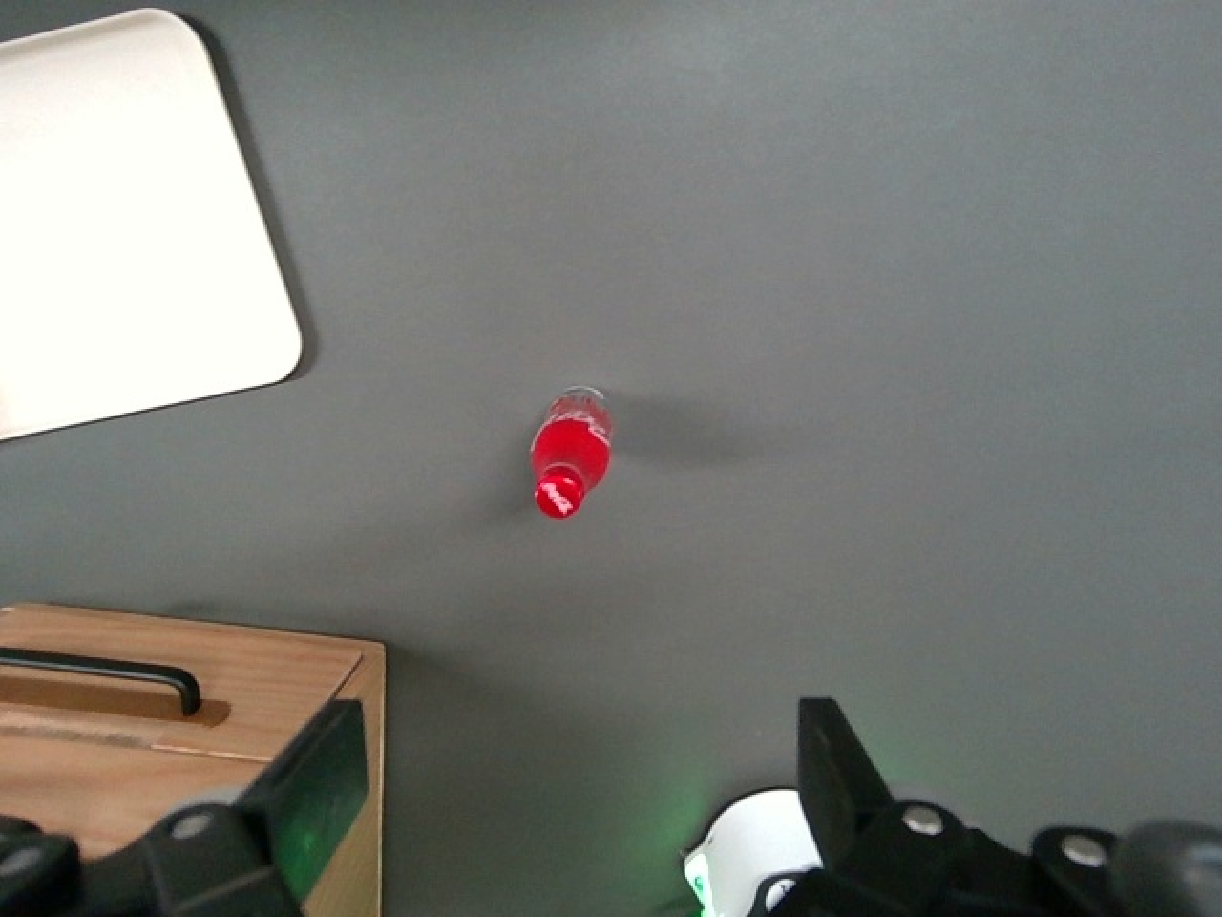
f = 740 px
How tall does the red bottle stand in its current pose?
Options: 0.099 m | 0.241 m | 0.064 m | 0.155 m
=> 0.155 m
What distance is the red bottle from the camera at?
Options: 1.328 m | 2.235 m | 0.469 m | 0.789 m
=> 0.469 m
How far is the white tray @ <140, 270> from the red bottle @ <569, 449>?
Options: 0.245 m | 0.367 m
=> 0.367 m
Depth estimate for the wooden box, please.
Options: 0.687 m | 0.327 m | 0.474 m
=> 0.474 m
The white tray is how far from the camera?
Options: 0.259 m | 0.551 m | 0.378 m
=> 0.551 m
